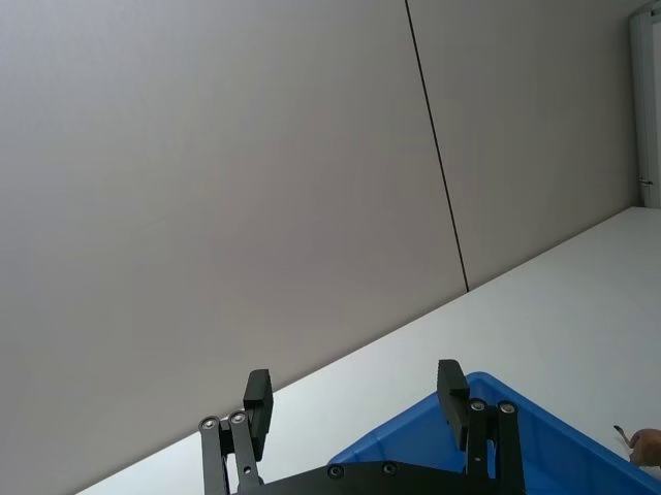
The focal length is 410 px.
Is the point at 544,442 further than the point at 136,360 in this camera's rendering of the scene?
No

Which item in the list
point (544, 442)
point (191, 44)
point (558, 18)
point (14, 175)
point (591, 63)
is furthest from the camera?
point (591, 63)

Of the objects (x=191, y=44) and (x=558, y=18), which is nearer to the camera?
(x=191, y=44)

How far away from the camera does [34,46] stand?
1.387ft

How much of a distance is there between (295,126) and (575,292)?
18.47 inches

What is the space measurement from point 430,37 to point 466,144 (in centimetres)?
17.1

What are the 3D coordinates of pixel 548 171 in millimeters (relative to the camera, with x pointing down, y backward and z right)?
(-125, -726, 389)

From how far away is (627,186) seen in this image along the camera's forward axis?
811mm

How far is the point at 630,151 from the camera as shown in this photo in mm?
794

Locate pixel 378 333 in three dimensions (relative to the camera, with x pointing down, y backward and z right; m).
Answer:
(0.147, -0.647, 0.073)

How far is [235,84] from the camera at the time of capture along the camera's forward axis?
1.656 feet

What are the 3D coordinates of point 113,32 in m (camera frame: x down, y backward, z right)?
(-0.232, -0.447, -0.243)

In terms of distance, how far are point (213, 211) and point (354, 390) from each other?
0.298 meters

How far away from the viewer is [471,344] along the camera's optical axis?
0.555 m

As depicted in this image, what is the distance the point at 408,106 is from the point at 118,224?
1.395 feet

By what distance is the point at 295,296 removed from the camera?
58.2 cm

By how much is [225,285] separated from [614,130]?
76.5 cm

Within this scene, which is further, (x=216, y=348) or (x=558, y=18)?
(x=558, y=18)

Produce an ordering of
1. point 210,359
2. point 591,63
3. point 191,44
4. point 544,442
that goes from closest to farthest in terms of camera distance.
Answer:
point 544,442, point 191,44, point 210,359, point 591,63

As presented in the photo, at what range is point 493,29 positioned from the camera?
24.81 inches

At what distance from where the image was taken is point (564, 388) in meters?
0.435

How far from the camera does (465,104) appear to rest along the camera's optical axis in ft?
2.087

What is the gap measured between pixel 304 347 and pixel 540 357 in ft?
1.032
